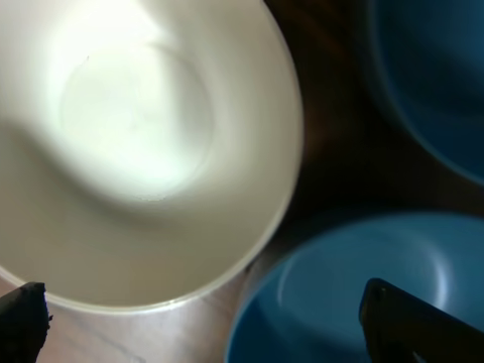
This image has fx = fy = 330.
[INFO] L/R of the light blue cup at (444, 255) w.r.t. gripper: right
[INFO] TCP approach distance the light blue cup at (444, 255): 93mm
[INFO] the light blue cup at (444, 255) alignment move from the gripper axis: right: 158mm, down: 60mm
